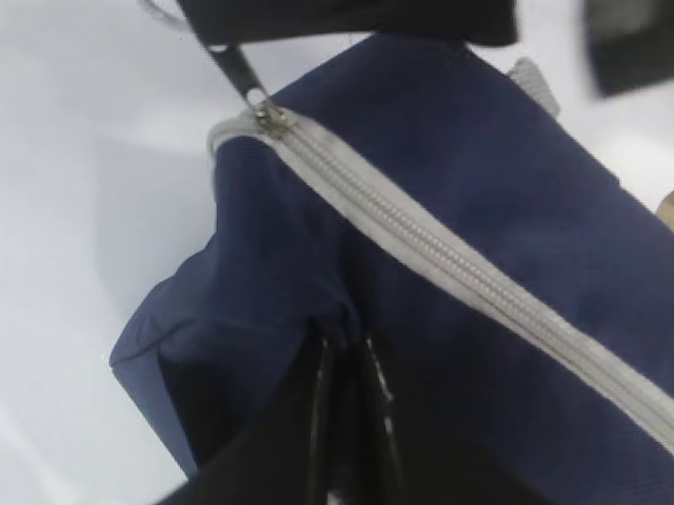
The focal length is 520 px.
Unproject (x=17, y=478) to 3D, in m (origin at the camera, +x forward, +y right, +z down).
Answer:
(0.291, -0.179, 0.136)

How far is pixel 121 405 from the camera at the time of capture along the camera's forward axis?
0.31 metres

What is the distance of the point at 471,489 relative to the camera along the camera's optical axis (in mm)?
63

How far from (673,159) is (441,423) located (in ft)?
1.32

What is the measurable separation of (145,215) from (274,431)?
0.908 ft

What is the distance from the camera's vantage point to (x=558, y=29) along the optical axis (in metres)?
0.40

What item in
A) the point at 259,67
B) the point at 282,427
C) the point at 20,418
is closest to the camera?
the point at 282,427

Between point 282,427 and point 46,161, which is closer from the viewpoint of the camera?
point 282,427

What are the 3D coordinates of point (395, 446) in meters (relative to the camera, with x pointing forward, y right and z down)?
(0.074, 0.008, 0.030)

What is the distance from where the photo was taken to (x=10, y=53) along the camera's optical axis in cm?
32.9

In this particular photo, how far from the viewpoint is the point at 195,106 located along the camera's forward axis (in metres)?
0.35

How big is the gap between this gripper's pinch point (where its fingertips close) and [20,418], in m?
0.26

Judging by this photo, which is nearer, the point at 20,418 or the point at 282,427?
the point at 282,427

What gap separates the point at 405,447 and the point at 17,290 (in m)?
0.31

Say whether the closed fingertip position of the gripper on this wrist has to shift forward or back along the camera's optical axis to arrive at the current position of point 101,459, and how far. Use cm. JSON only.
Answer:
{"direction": "forward", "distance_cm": 17.8}

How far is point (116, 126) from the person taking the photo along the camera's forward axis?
334mm

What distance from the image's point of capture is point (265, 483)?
6.5 centimetres

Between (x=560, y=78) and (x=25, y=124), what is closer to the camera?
(x=25, y=124)

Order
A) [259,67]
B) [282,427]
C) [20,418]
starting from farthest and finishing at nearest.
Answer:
[259,67] > [20,418] > [282,427]

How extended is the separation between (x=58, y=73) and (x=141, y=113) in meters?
0.06

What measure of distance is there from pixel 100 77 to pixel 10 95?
54mm

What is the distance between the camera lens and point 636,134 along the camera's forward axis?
39.3 cm

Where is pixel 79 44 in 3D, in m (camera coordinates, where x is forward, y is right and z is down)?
(0.338, -0.167, -0.124)

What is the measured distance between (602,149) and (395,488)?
1.264 ft

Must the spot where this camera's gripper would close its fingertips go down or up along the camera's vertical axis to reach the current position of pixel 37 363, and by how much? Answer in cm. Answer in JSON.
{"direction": "down", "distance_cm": 4.3}

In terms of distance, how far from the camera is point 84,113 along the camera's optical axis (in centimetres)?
33.2

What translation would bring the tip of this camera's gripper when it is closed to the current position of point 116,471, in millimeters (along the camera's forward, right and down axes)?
(178, -128, 103)
